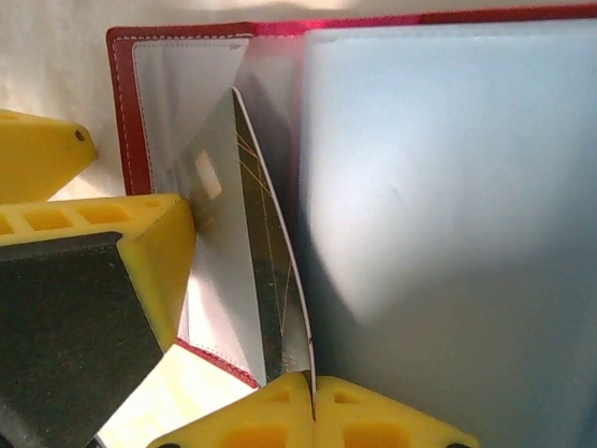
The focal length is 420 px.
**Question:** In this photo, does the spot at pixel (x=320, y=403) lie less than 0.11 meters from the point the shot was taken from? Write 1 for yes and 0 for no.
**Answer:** 1

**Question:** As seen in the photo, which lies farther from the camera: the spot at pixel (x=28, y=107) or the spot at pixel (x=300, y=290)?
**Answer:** spot at pixel (x=28, y=107)

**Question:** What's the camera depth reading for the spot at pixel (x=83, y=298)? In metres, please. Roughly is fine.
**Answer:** 0.08

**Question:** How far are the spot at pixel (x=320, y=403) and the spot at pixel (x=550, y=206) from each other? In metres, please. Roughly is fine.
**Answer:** 0.05

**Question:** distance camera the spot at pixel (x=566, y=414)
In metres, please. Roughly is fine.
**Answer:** 0.07

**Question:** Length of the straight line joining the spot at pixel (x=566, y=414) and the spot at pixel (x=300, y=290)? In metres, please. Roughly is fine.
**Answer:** 0.06

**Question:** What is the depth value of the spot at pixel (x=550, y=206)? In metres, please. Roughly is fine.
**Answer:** 0.06

